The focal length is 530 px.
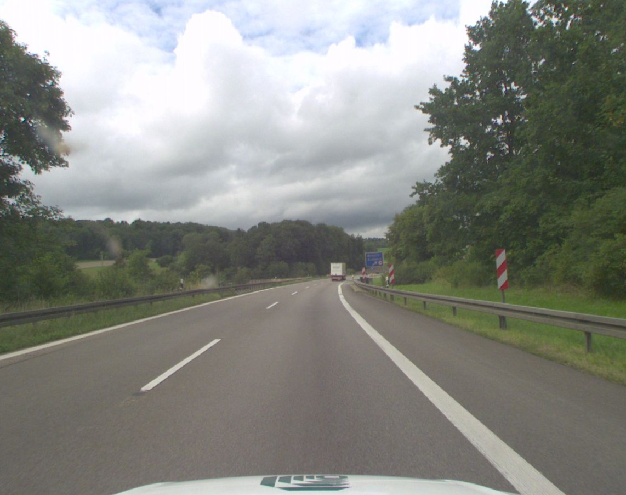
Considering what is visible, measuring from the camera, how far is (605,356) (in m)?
8.83

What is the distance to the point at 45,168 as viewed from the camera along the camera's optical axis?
22516 mm

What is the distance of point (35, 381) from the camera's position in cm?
754

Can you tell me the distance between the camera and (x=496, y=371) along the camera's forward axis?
26.9 feet

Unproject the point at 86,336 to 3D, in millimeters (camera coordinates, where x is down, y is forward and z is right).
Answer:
(2308, 13535, -5905)

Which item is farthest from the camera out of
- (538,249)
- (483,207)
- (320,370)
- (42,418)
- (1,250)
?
(483,207)

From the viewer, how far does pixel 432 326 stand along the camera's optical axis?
1517 centimetres

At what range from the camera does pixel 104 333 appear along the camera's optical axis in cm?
1421

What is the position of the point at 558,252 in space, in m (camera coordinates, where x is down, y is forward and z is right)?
(0.28, 23.07, 10.42)

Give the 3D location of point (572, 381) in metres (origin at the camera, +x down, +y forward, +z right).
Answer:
(1.84, 7.37, 3.56)

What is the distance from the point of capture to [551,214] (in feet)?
80.3

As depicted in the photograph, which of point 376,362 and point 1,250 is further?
point 1,250

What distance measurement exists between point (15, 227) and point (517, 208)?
21.6 meters

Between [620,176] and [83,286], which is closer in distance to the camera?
[620,176]

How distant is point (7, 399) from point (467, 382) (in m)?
6.10

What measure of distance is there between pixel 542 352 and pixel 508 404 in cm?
401

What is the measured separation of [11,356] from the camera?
10.2 metres

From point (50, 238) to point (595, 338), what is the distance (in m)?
18.9

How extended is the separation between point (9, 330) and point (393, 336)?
920 centimetres

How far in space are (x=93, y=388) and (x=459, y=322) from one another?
10.8 m

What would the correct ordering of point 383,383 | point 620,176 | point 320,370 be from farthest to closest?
point 620,176, point 320,370, point 383,383

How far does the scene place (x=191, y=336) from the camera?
44.2 ft

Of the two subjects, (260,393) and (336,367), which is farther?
(336,367)
